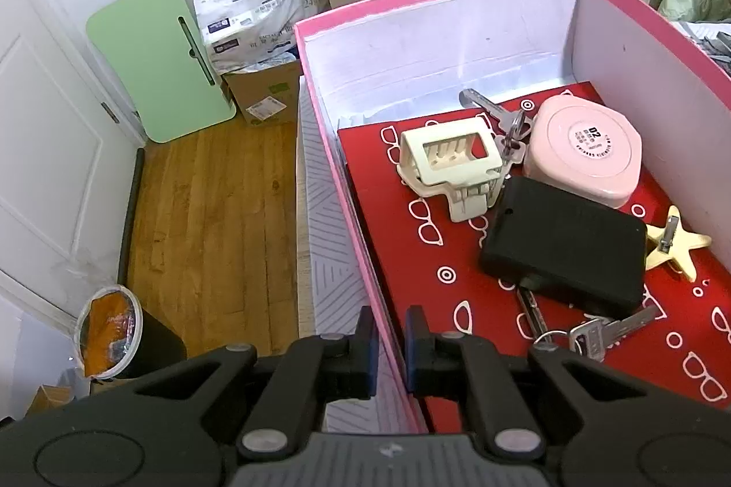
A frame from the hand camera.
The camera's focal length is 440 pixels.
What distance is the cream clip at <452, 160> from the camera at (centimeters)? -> 25 cm.
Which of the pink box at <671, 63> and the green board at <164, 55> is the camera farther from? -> The green board.
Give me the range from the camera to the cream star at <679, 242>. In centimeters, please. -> 22 cm.
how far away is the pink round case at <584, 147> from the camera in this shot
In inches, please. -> 10 in.
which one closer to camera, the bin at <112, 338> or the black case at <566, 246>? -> The black case.
